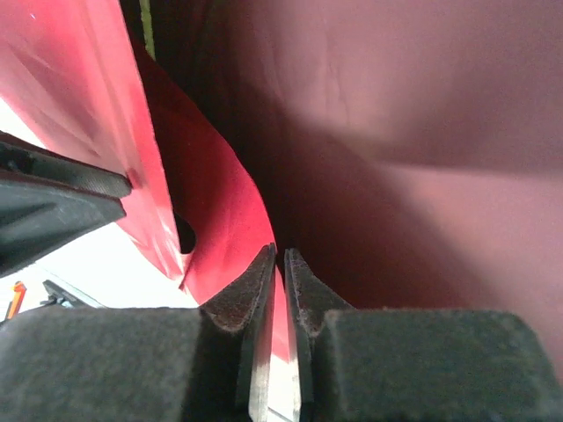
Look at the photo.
Input: Okay, the paper at pixel <227, 211> versus the point at <473, 68>: which one's closer to the camera?
Output: the point at <473, 68>
Input: Okay, the point at <238, 22> versus the point at <192, 176>: which one's closer to the camera?
Output: the point at <238, 22>
Input: Okay, the point at <223, 27> versus the point at <490, 17>: which one's closer to the camera?
Output: the point at <490, 17>
Input: Okay, the point at <132, 180> versus the point at <409, 190>: which one's closer to the camera?
Output: the point at <409, 190>
Input: Tell me the distance between the point at <238, 22> and the paper at pixel <227, 211>.
Output: 102 mm
